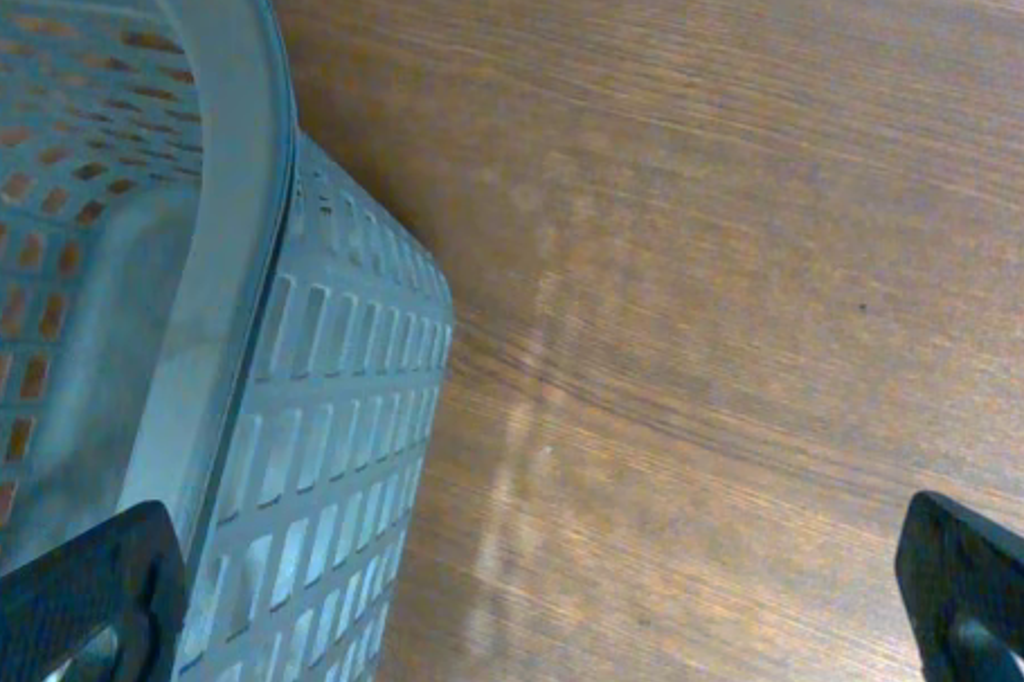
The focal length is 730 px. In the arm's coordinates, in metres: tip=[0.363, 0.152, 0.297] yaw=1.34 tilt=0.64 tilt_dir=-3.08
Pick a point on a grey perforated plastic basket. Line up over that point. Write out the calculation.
Grey perforated plastic basket: pixel (140, 311)
Going straight down, the gripper lands at: (661, 432)
Error right in the picture ≈ -0.306 m
Error up in the picture ≈ 0.065 m
Picture right, in the arm's axes = (cos(yaw), sin(yaw)) = (cos(1.34), sin(1.34)) = (0.229, 0.973)
Picture up, in the arm's axes = (-sin(yaw), cos(yaw)) = (-0.973, 0.229)
Move = error right × picture right + error up × picture up = -0.306 × (0.229, 0.973) + 0.065 × (-0.973, 0.229) = (-0.133, -0.283) m
New position = tip + move = (0.363, 0.152) + (-0.133, -0.283) = (0.230, -0.131) m
Distance to move = √((-0.133)² + (-0.283)²) = 0.313 m
Lined up to begin with (within 0.02 m)? 0.313 ≥ 0.02, so no
